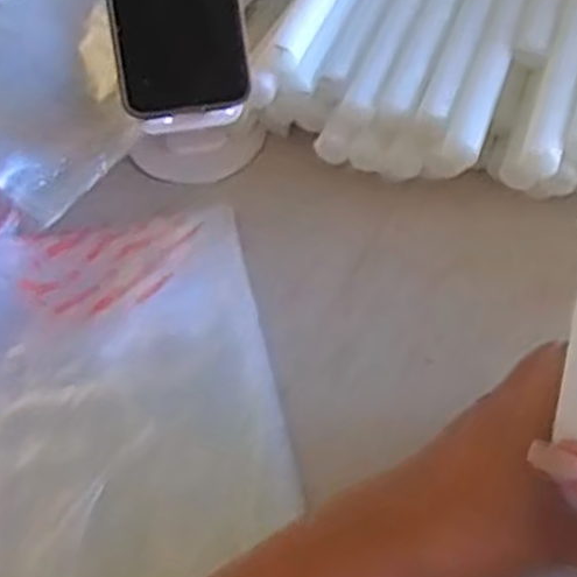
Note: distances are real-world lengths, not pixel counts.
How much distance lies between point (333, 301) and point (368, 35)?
0.635 feet

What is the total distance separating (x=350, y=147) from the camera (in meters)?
0.57

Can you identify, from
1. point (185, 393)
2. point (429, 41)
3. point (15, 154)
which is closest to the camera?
point (185, 393)

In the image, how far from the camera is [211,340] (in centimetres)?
50.4

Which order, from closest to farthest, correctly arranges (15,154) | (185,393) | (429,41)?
1. (185,393)
2. (15,154)
3. (429,41)

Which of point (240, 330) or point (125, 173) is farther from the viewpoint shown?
point (125, 173)

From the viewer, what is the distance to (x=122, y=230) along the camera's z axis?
56.2cm

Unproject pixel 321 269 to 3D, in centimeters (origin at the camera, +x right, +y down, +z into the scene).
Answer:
(1.9, -1.2, 54.4)

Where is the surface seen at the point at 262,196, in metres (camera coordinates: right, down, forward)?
(-0.017, -0.061, 0.590)

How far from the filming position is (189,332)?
0.51 metres

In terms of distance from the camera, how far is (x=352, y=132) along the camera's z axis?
564 millimetres

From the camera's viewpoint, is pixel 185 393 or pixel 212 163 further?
pixel 212 163

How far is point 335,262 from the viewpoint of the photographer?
0.55m

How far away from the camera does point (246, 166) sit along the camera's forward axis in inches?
24.18

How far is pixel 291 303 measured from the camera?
523 mm

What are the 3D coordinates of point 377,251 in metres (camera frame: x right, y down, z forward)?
(0.054, -0.024, 0.557)

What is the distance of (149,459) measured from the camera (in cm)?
46.2

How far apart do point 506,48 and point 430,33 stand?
0.05 m

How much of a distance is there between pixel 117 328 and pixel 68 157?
0.12 meters

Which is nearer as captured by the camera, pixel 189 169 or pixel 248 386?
pixel 248 386

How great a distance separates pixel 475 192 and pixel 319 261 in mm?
115

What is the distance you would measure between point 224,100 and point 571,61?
0.22 meters

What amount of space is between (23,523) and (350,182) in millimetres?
293
